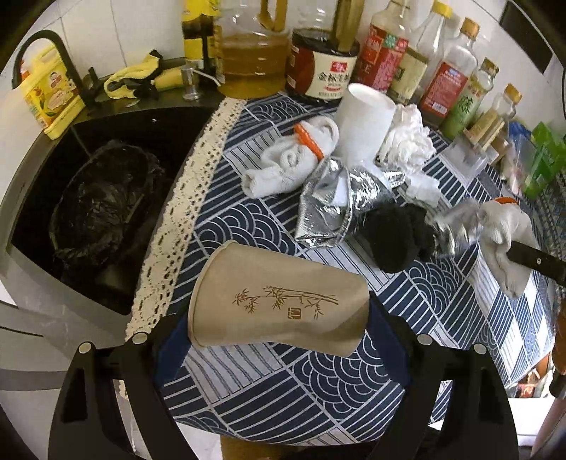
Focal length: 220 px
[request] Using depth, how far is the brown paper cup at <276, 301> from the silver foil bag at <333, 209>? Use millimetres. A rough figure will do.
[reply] Going straight from the brown paper cup at <276, 301> to the silver foil bag at <333, 209> covers 100 millimetres.
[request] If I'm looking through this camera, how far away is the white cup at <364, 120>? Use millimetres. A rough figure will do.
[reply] From where the picture was taken, the white cup at <364, 120> is about 183 millimetres away.
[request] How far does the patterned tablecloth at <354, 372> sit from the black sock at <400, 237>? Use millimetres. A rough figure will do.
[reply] Going straight from the black sock at <400, 237> to the patterned tablecloth at <354, 372> covers 124 millimetres.
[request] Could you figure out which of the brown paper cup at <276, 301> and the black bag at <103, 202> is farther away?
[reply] In this photo, of the brown paper cup at <276, 301> and the black bag at <103, 202>, the more distant one is the black bag.
